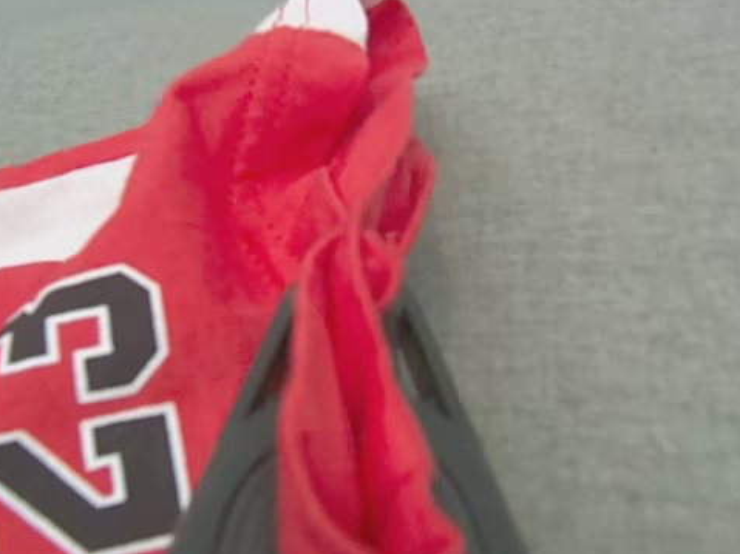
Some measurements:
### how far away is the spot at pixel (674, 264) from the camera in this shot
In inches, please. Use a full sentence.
Seen from the camera, the spot at pixel (674, 264) lies at a depth of 5.3 in.

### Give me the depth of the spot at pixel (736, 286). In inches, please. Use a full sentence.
The spot at pixel (736, 286) has a depth from the camera of 5.1 in.

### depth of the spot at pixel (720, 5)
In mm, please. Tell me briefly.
The spot at pixel (720, 5) sits 181 mm from the camera.

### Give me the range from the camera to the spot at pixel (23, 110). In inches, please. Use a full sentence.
Looking through the camera, the spot at pixel (23, 110) is about 9.2 in away.

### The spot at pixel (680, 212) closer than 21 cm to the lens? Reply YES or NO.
YES

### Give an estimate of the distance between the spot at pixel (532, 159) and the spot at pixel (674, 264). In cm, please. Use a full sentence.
The spot at pixel (532, 159) and the spot at pixel (674, 264) sit about 3.9 cm from each other.

